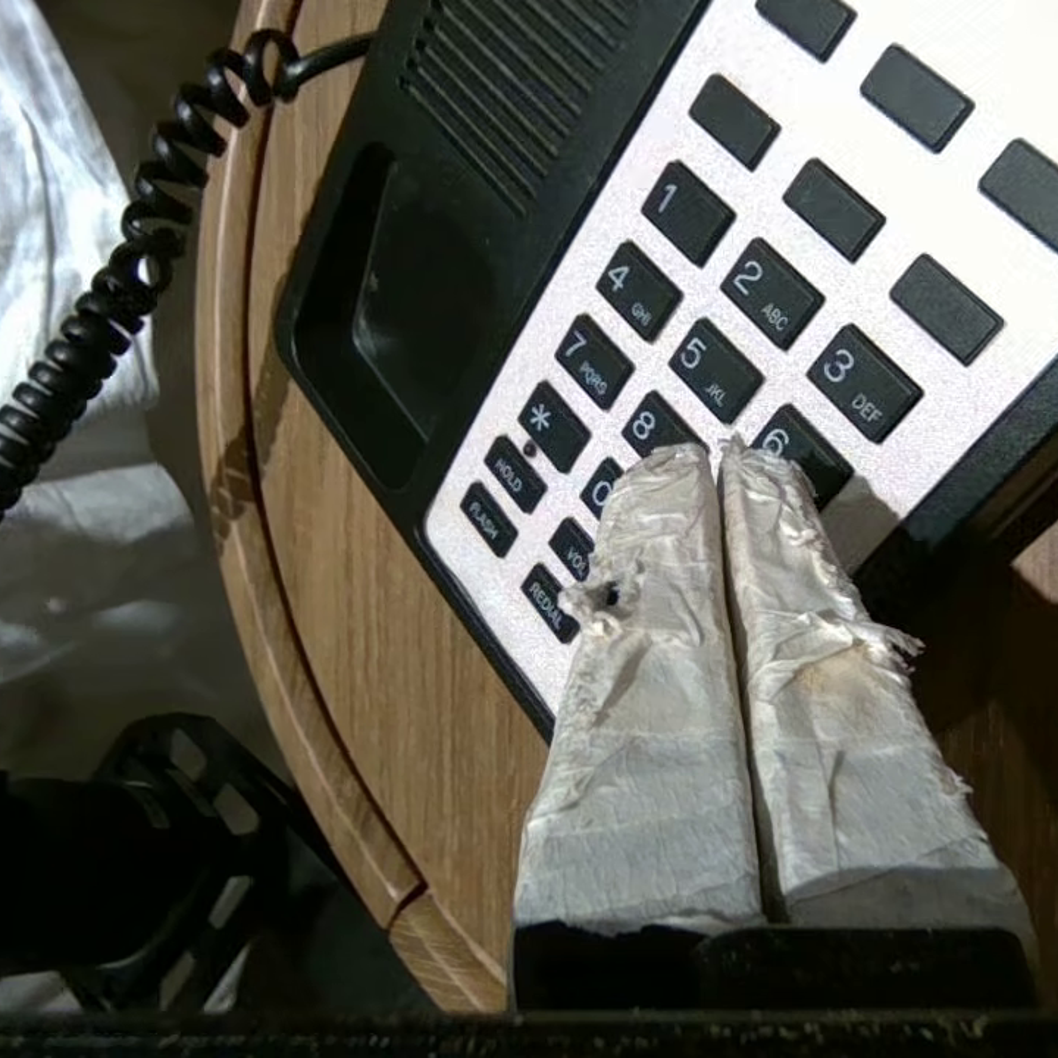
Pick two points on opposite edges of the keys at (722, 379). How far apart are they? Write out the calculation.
Real size ~ 1.4 cm
Edge pixels: (684, 341), (747, 403)
Apparent size = sqrt((747 - 684)**2 + (403 - 341)**2) = 88 px
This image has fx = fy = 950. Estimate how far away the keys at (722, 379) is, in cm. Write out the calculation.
Distance from the camera = focal length * real size / apparent size = 950 * 1.4 / 88 = 15.1 cm
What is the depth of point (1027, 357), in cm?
11.8
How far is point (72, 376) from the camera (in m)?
0.271
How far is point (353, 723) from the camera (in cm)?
26.7
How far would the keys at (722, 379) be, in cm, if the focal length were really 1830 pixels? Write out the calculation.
Distance from the camera = focal length * real size / apparent size = 1830 * 1.4 / 88 = 29.1 cm
